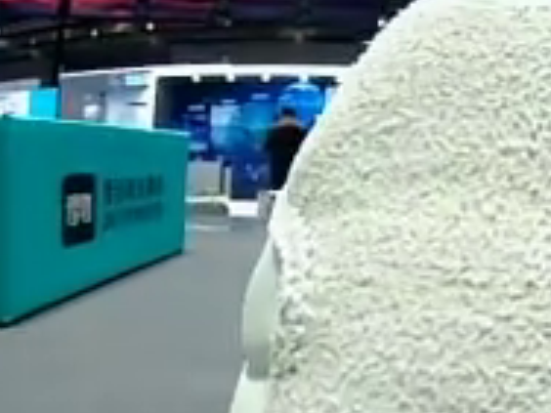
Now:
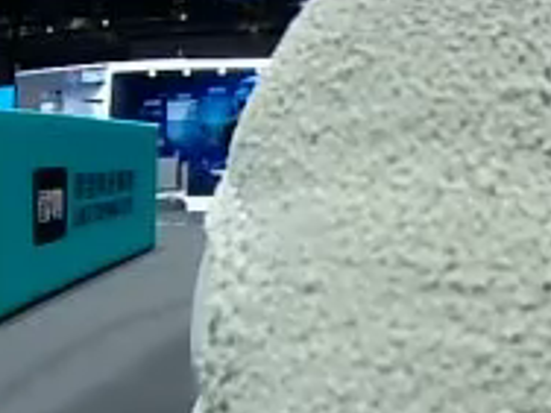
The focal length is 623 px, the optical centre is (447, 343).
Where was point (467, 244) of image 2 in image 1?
moved
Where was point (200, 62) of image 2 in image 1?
[244, 68]
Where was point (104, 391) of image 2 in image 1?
[114, 383]
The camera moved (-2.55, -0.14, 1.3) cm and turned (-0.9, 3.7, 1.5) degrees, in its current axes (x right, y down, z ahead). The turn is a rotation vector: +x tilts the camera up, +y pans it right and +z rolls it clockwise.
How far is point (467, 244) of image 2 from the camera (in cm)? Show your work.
Same point in image 1: it moved, so can't triangulate
Estimated depth ~ 6.0 cm
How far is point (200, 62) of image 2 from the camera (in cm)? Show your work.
Same point in image 1: (244, 68)
Lens distortion: too large to triangulate
Estimated depth ~ 508.1 cm
